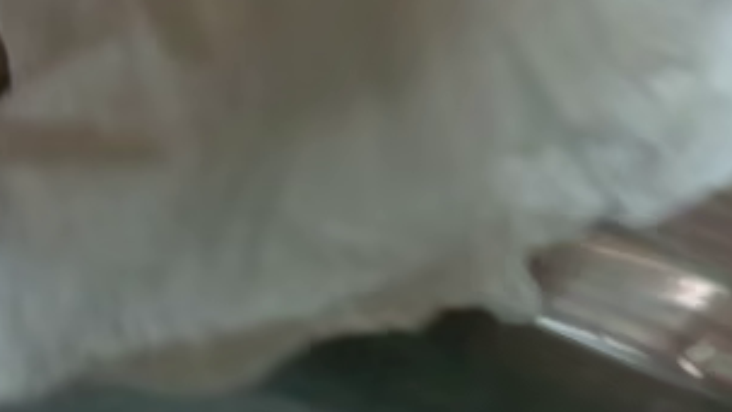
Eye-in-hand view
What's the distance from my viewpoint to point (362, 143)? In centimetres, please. 10.9
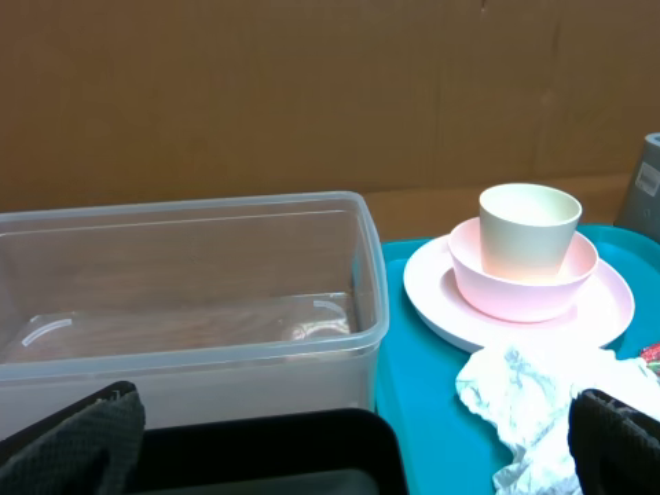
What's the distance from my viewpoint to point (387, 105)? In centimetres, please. 56.6
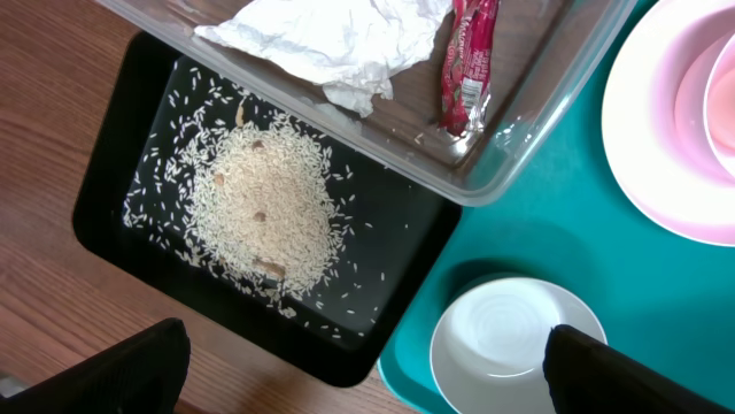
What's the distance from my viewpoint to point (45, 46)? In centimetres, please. 31.8
